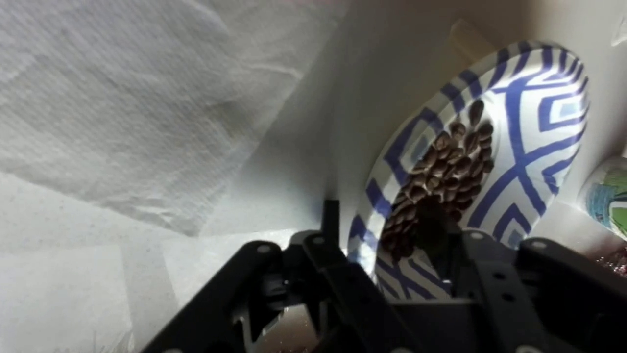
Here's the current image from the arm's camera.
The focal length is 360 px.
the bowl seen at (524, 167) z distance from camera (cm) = 18.5
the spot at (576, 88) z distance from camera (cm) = 15.1
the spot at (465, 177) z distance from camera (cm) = 18.4
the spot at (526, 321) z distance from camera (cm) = 7.9
